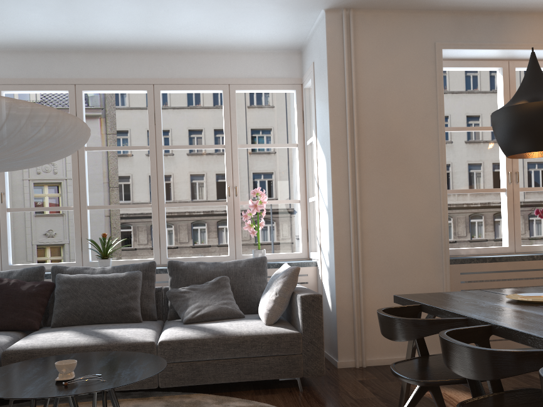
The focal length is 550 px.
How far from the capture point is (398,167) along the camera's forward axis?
4.42 m

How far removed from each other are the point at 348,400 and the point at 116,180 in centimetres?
5808

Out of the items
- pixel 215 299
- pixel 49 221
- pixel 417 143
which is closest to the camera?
pixel 215 299

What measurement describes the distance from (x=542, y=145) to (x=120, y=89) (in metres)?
3.67

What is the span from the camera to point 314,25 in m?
4.72

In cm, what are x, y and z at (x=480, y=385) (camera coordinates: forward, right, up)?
(234, 90, -78)

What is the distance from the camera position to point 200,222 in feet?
194

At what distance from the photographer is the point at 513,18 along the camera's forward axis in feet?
15.2

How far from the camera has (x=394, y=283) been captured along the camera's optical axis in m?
4.36

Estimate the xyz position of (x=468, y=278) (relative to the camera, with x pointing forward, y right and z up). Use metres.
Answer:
(4.44, 1.59, -0.60)

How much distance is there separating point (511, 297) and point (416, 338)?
75 centimetres

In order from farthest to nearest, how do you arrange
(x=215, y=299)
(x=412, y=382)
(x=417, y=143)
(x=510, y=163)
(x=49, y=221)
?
(x=49, y=221) > (x=510, y=163) > (x=417, y=143) > (x=215, y=299) > (x=412, y=382)

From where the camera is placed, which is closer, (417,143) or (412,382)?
(412,382)

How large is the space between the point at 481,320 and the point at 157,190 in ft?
11.4

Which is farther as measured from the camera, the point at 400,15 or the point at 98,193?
the point at 98,193

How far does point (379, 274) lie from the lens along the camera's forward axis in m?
4.34

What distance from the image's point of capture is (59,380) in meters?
2.27

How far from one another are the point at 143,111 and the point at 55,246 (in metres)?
17.0

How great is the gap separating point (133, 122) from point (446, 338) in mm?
60926

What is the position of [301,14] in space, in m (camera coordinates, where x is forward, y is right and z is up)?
(4.48, 0.24, 1.49)

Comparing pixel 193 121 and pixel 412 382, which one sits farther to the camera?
pixel 193 121

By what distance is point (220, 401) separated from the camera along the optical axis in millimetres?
3463

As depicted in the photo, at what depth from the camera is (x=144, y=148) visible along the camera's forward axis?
5.10 meters
